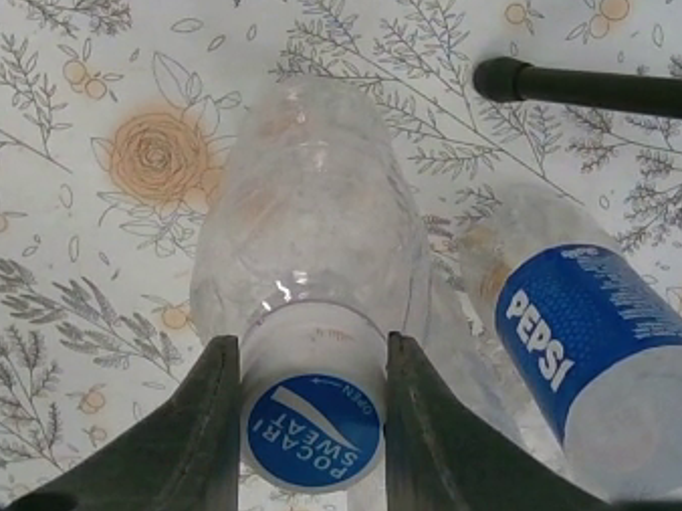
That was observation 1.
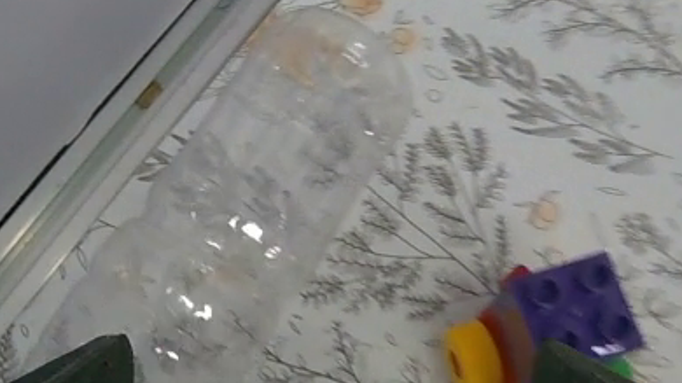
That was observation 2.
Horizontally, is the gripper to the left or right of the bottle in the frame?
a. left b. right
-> b
